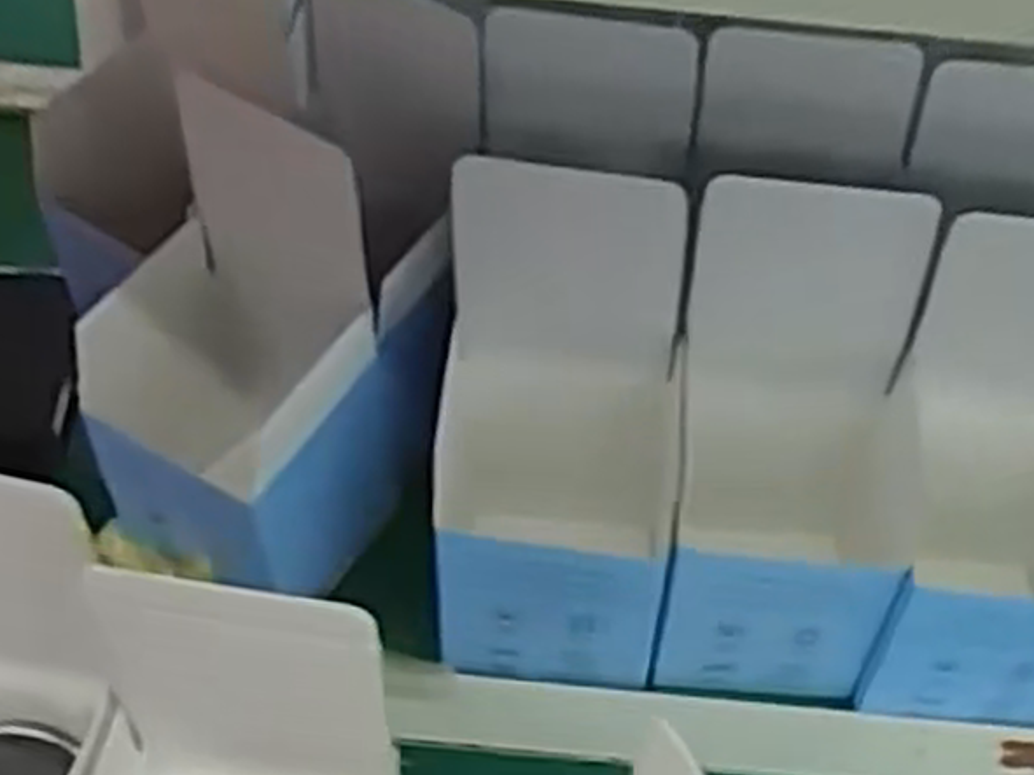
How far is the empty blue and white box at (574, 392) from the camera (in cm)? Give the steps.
Edges: (578, 168), (540, 680)
Real size ≈ 23.9 cm
Size in pixels = √((578 − 540)² + (680 − 168)²) = 513 px
Focal length ≈ 1400 px
Distance = focal length × real size ÷ size in pixels = 1400 × 23.9 ÷ 513 = 65.2 cm
